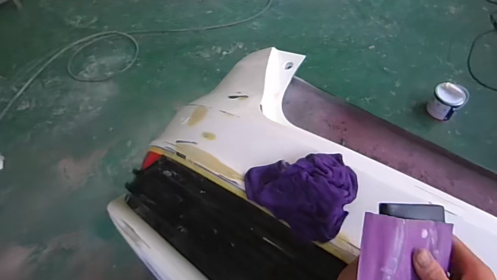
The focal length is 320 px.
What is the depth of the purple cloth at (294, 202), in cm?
51.8
